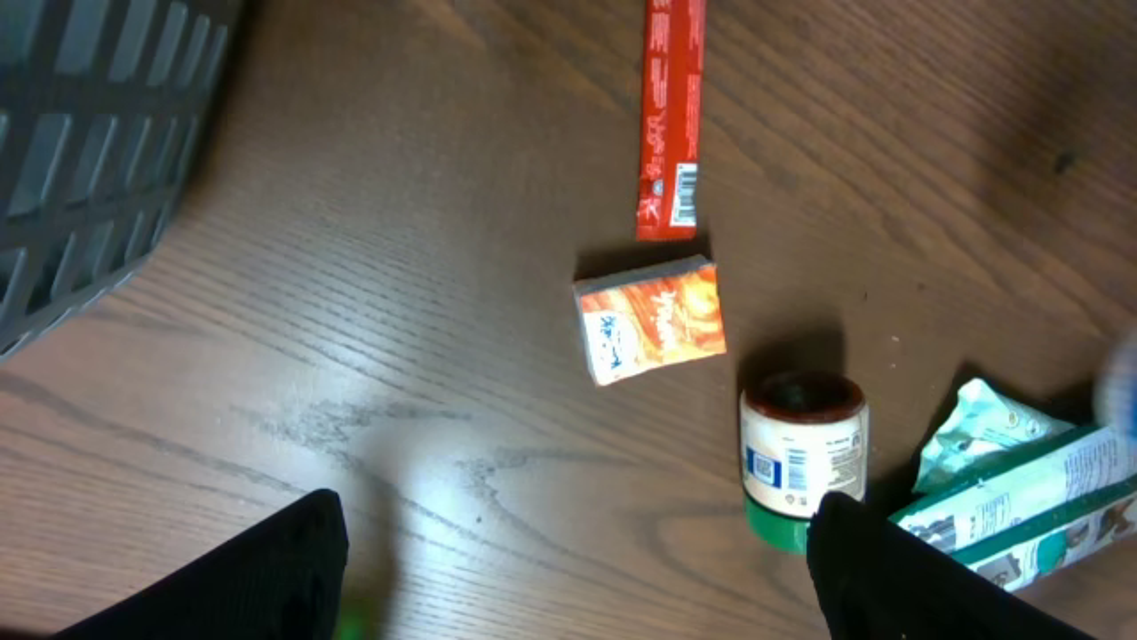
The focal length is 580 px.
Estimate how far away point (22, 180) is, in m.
0.14
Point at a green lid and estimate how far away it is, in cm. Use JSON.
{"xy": [779, 530], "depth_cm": 32.1}
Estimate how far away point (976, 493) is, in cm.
36.3
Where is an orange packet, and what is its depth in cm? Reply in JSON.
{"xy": [649, 310], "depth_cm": 29.3}
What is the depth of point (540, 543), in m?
0.36
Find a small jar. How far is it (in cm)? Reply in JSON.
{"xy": [803, 415], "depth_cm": 29.8}
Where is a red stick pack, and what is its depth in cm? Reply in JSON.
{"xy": [661, 212], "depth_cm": 30.3}
